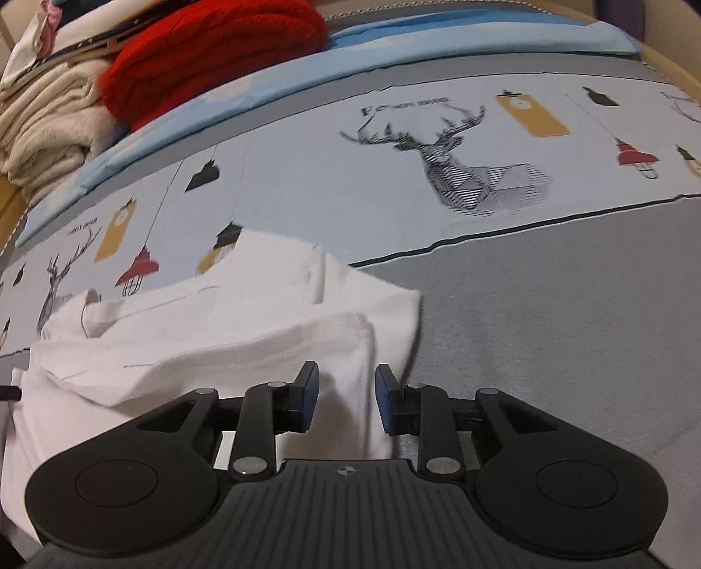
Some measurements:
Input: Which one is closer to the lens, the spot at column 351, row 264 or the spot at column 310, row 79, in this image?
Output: the spot at column 351, row 264
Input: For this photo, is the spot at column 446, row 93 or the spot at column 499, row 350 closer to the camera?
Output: the spot at column 499, row 350
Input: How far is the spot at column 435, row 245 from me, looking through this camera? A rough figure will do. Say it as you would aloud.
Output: ten inches
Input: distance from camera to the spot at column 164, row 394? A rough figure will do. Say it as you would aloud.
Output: seven inches
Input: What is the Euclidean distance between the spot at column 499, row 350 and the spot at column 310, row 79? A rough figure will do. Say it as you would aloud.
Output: twenty-one inches
